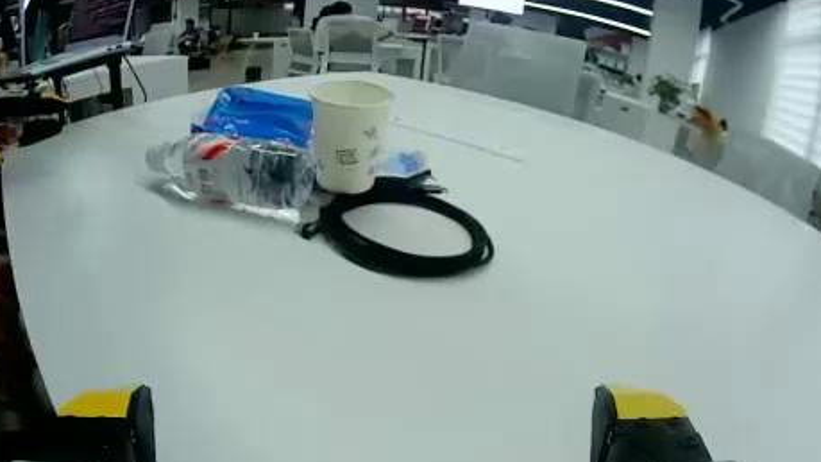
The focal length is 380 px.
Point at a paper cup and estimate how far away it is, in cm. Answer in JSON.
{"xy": [353, 108], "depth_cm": 27.9}
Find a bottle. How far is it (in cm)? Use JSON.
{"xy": [253, 172], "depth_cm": 30.6}
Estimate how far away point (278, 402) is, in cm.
16.5
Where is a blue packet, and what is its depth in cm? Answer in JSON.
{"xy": [249, 113], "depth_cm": 38.6}
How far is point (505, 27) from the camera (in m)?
1.108
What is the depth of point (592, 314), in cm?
23.8
